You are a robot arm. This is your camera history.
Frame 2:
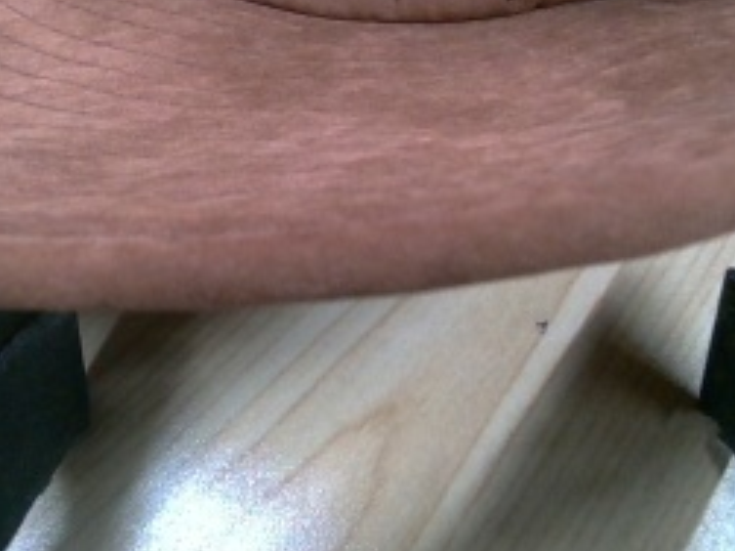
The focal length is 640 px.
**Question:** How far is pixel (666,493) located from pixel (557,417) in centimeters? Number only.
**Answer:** 1.9

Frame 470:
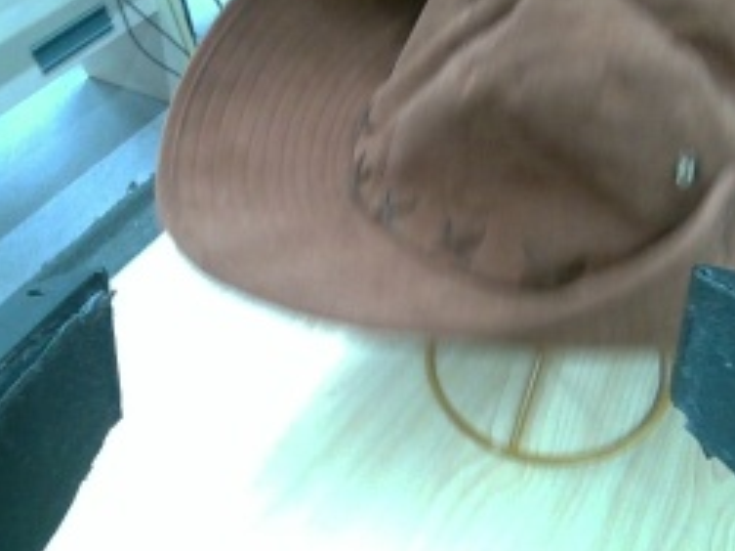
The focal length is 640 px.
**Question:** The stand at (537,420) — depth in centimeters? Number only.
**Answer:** 43.0

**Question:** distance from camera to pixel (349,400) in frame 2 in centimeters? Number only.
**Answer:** 10.4

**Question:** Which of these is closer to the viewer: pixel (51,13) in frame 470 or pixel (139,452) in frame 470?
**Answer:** pixel (139,452) in frame 470

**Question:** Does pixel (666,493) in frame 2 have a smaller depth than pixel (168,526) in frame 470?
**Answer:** Yep.

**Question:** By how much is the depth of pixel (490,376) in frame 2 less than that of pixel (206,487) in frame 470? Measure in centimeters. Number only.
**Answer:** 32.1

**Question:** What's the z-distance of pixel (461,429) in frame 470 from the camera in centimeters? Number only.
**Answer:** 43.2

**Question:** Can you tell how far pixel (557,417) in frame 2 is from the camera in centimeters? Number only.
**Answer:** 10.4

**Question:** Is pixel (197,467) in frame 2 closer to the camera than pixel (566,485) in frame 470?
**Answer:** Yep.

